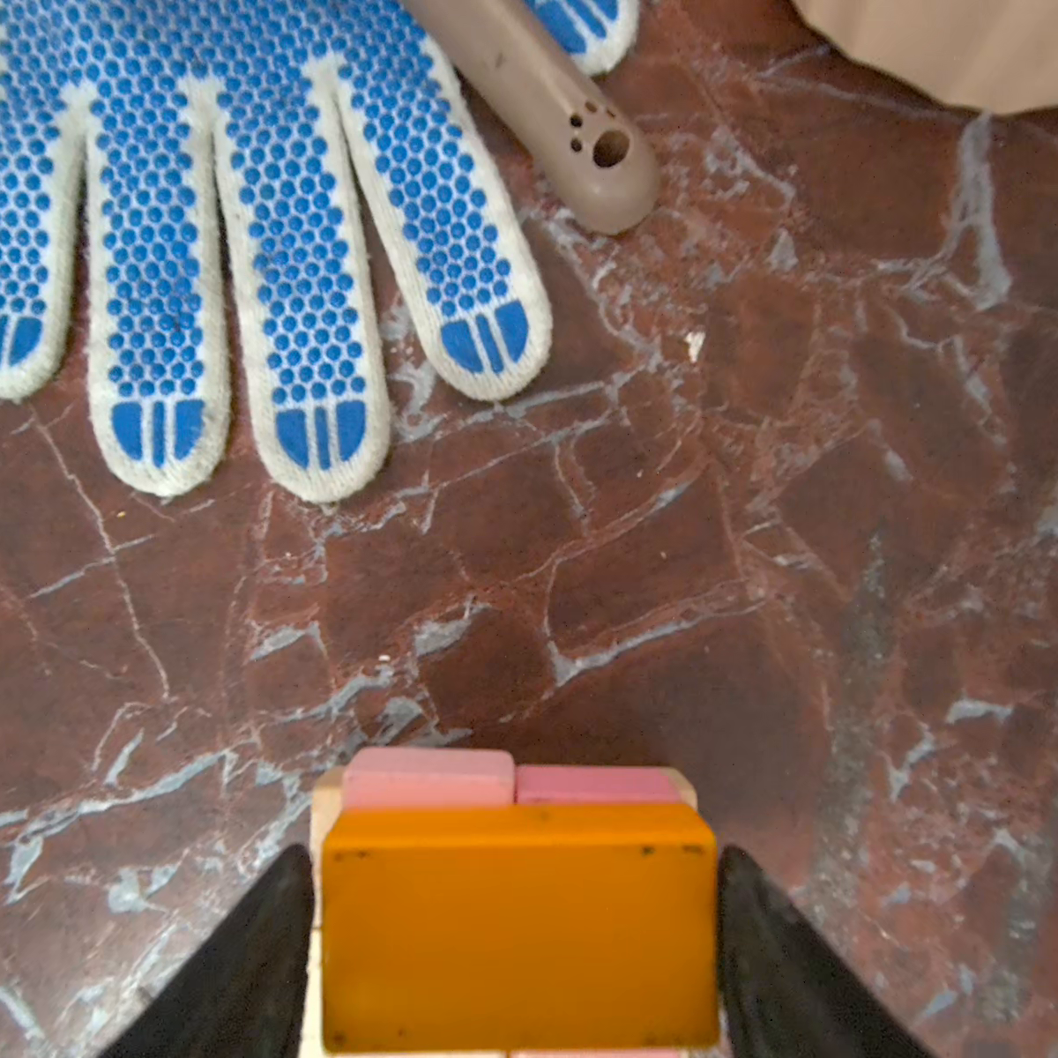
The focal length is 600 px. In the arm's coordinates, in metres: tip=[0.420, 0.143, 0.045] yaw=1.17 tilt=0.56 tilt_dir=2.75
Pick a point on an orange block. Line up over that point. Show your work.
Orange block: pixel (518, 927)
Where the gripper would land: (499, 875)
Offset right in the picture ≈ 0.002 m
Offset up in the picture ≈ -0.003 m
Picture right, in the arm's axes = (cos(yaw), sin(yaw)) = (cos(1.17), sin(1.17)) = (0.390, 0.921)
Picture up, in the arm's axes = (-sin(yaw), cos(yaw)) = (-0.921, 0.390)
Move = offset right × picture right + offset up × picture up = 0.002 × (0.390, 0.921) + (-0.003) × (-0.921, 0.390) = (0.004, 0.001) m
Goal = tip + move = (0.420, 0.143) + (0.004, 0.001) = (0.424, 0.144) m
Distance to move = √(0.004² + 0.001²) = 0.004 m
Lined up already (within 0.02 m)? 0.004 < 0.02, so yes
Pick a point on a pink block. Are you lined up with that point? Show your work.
Pink block: pixel (395, 777)
Where the gripper would land: (499, 875)
Offset right in the picture ≈ -0.018 m
Offset up in the picture ≈ 0.012 m
Picture right, in the arm's axes = (cos(yaw), sin(yaw)) = (cos(1.17), sin(1.17)) = (0.390, 0.921)
Picture up, in the arm's axes = (-sin(yaw), cos(yaw)) = (-0.921, 0.390)
Move = offset right × picture right + offset up × picture up = -0.018 × (0.390, 0.921) + 0.012 × (-0.921, 0.390) = (-0.018, -0.012) m
Goal = tip + move = (0.420, 0.143) + (-0.018, -0.012) = (0.402, 0.131) m
Distance to move = √((-0.018)² + (-0.012)²) = 0.022 m
Lined up (within 0.02 m)? 0.022 ≥ 0.02, so no
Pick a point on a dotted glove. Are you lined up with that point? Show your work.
Dotted glove: pixel (189, 104)
Where the gripper would land: (499, 875)
Offset right in the picture ≈ -0.069 m
Offset up in the picture ≈ 0.141 m
Picture right, in the arm's axes = (cos(yaw), sin(yaw)) = (cos(1.17), sin(1.17)) = (0.390, 0.921)
Picture up, in the arm's axes = (-sin(yaw), cos(yaw)) = (-0.921, 0.390)
Move = offset right × picture right + offset up × picture up = -0.069 × (0.390, 0.921) + 0.141 × (-0.921, 0.390) = (-0.157, -0.009) m
Goal = tip + move = (0.420, 0.143) + (-0.157, -0.009) = (0.263, 0.134) m
Distance to move = √((-0.157)² + (-0.009)²) = 0.157 m
Lined up (within 0.02 m)? 0.157 ≥ 0.02, so no
